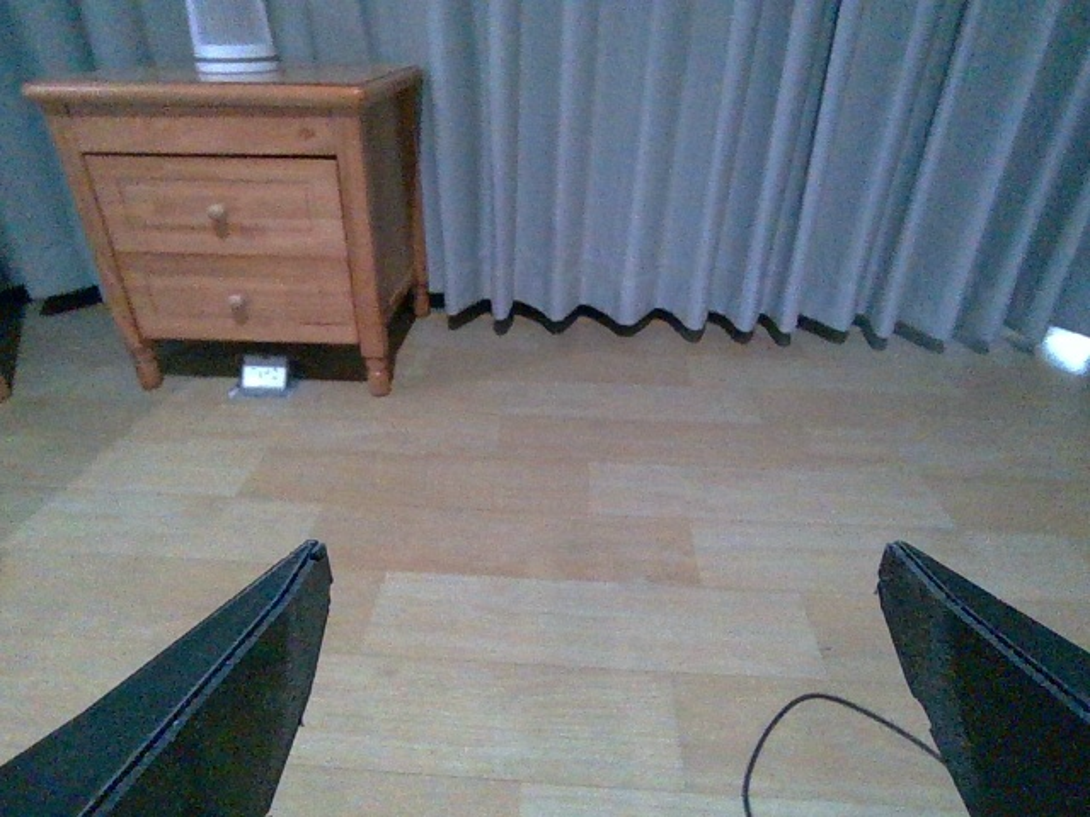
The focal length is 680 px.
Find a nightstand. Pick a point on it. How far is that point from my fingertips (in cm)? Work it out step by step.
Where the fingertips would meet: at (598, 568), depth ≈ 10.0 cm
Nightstand: at (251, 211), depth ≈ 99.7 cm
Ahead = object depth - fingertip depth = 99.7 - 10.0 = 89.7 cm
Right of the fingertips ≈ -44.3 cm
Down from the fingertips ≈ -32.5 cm
Total distance = √(ahead² + right² + down²) = √(89.7² + (-44.3)² + (-32.5)²) = 105.2 cm
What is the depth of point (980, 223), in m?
1.181
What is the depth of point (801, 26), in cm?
106.3
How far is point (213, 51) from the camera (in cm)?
100.3
